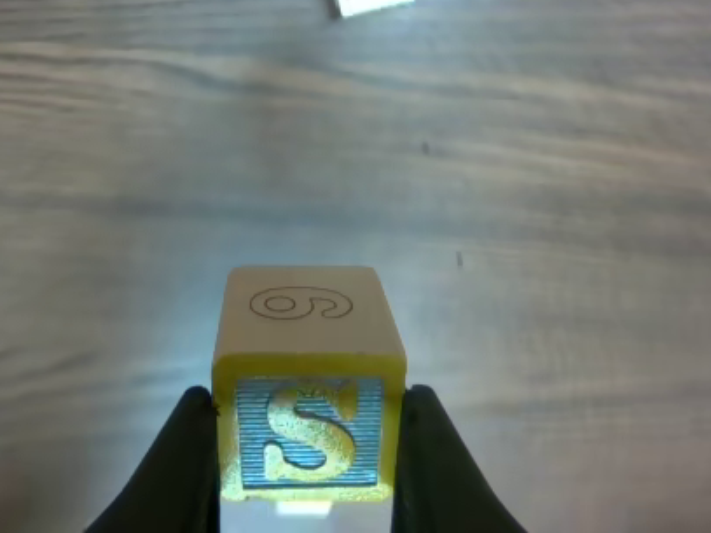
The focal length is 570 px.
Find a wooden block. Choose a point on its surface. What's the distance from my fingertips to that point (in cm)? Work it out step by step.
Where the fingertips would meet: at (293, 420), depth ~ 9.5 cm
Wooden block: at (310, 355), depth ~ 8.3 cm
Forward = object depth - fingertip depth = 8.3 - 9.5 = -1.2 cm
Right of the fingertips ~ 0.3 cm
Down from the fingertips ~ -1.4 cm
Distance = sqrt(forward**2 + right**2 + down**2) = sqrt((-1.2)**2 + 0.3**2 + (-1.4)**2) = 1.9 cm
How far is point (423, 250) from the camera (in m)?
0.292
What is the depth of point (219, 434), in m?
0.087
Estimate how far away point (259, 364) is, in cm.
8.3
